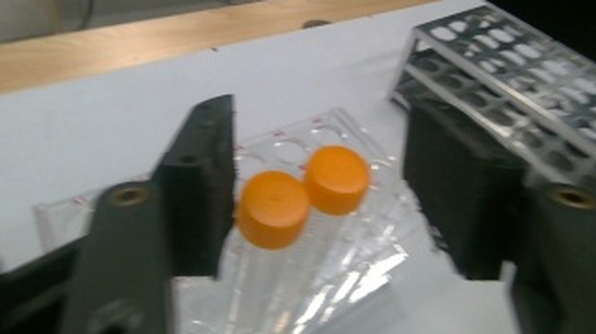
Prompt: How wide is the orange cap at (273, 208) from the gripper's point of view in centimetres?
Response: 1.9 cm

Prompt: How far away does the orange cap at (273, 208) sit from the point where this was shot?
A) 6.6 cm
B) 11.4 cm
Response: B

